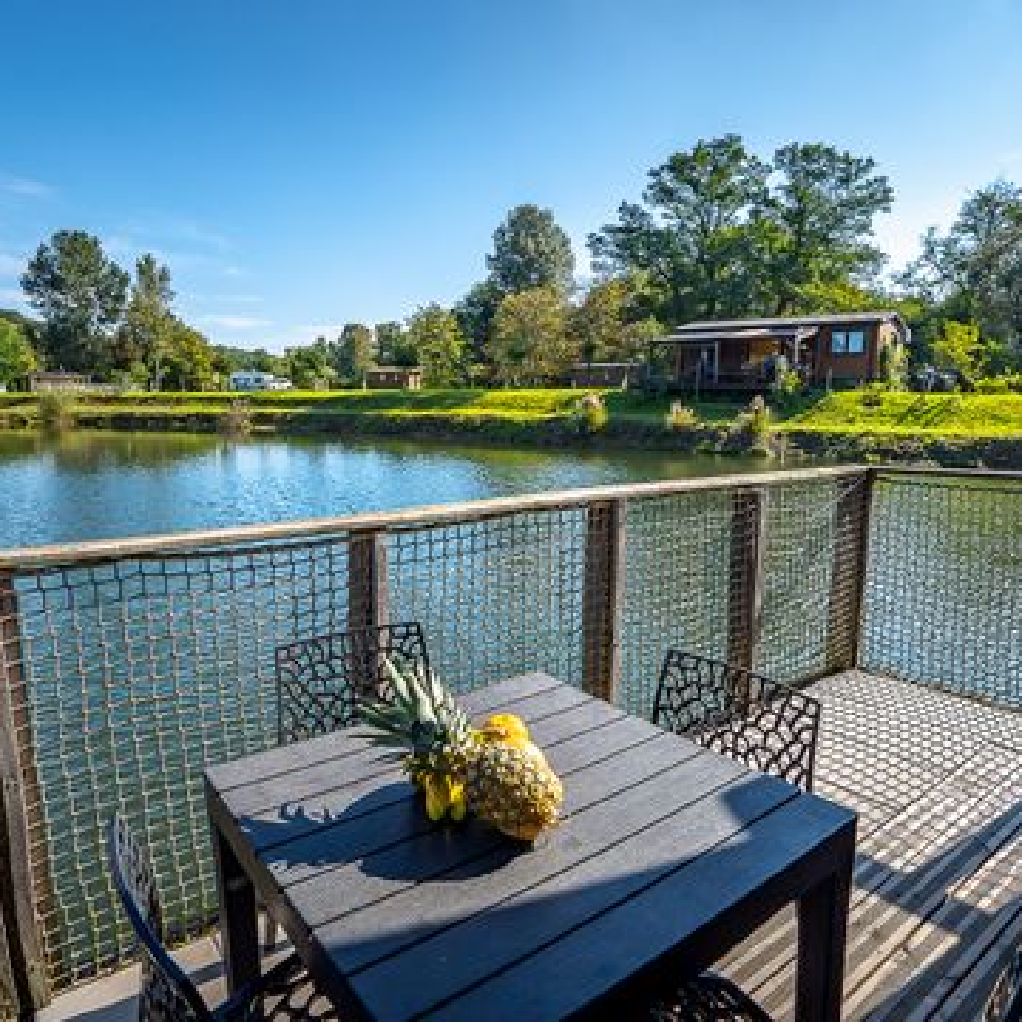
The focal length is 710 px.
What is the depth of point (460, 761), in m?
1.149
